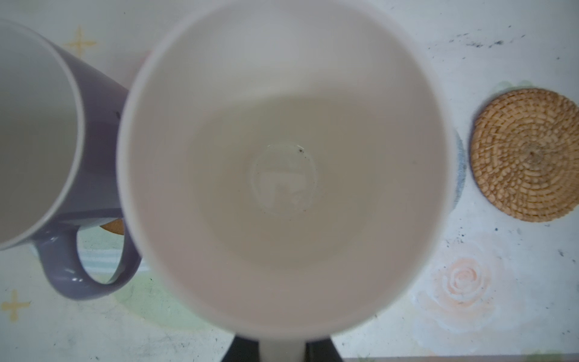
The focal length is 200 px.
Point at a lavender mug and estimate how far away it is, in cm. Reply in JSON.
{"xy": [71, 192], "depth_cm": 8.0}
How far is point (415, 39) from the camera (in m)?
0.18
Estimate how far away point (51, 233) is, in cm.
8.5
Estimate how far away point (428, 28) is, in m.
0.18
